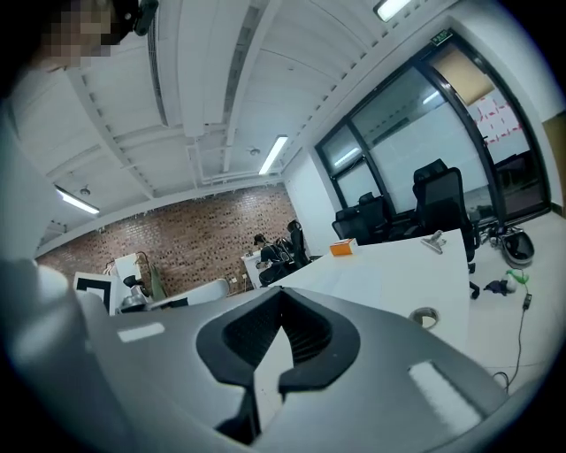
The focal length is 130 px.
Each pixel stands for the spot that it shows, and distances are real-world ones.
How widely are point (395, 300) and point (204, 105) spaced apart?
196.9 cm

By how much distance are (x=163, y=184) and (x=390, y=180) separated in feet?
14.163

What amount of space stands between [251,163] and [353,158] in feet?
7.333

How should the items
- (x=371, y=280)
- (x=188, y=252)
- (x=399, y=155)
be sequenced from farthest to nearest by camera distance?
(x=188, y=252) → (x=399, y=155) → (x=371, y=280)

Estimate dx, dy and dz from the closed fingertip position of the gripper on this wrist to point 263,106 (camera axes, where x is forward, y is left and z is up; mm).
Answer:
(1513, 313, 1750)

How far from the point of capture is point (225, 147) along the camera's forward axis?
1898mm

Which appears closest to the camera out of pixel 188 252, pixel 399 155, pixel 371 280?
pixel 371 280

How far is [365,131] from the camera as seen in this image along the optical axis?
71.82 inches

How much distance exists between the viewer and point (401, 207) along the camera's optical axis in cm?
173.0

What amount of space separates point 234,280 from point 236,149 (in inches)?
105.90

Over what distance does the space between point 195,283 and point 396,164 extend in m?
4.194

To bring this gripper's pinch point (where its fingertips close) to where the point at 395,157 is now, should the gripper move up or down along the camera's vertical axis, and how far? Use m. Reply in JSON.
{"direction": "up", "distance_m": 1.027}

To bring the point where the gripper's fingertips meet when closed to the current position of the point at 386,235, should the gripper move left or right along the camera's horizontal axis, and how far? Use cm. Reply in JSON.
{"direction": "right", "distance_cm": 146.2}

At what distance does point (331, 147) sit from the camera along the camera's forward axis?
2.516 metres

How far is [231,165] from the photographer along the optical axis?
2761 millimetres

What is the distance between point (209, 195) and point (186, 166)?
820 millimetres

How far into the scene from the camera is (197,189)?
2476 millimetres

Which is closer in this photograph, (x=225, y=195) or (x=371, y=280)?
(x=371, y=280)

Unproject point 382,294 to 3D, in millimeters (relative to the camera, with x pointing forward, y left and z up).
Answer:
(287, -267, -202)

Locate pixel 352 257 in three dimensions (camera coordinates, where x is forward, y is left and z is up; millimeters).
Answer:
(656, -365, -198)

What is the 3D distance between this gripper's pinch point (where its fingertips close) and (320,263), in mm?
746

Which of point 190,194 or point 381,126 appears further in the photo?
point 190,194

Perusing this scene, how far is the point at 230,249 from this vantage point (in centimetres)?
272.4

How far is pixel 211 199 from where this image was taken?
2.801 m

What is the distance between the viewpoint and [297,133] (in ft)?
8.224

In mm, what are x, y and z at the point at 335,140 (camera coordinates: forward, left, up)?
(2373, -1038, 1626)

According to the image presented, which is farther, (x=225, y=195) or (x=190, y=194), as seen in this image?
(x=225, y=195)
